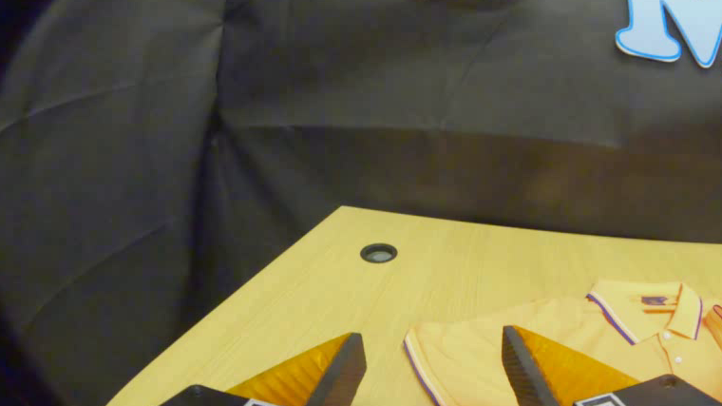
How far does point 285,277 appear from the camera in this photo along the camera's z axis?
40.5 centimetres

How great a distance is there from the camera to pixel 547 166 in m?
0.435

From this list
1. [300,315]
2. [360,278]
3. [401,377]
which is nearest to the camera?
[401,377]

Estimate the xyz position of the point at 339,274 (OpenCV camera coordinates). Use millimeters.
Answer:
(-32, 110, 408)

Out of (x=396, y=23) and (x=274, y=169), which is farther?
(x=274, y=169)

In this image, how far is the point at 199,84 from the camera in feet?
2.288

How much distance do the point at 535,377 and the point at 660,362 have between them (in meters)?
0.273

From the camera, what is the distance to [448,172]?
0.521m

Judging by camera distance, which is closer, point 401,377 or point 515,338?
point 515,338

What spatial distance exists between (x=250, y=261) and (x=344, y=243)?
1.773 feet

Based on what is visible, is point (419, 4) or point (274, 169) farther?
point (274, 169)

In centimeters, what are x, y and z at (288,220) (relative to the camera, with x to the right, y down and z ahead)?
(-18.4, 4.8, 74.8)

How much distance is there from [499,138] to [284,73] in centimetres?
47.5

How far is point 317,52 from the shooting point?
0.552m

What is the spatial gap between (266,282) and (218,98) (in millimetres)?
611

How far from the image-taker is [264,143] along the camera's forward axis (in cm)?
69.3

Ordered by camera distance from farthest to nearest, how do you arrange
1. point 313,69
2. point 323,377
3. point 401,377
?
point 313,69
point 401,377
point 323,377

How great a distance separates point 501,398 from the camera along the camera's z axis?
0.627 feet

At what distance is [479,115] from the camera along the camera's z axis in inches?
18.06

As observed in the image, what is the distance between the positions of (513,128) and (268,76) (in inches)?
21.26

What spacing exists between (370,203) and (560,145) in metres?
0.386

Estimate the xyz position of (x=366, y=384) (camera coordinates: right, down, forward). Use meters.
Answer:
(-0.006, 0.186, 0.232)

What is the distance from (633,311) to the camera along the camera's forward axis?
0.229m
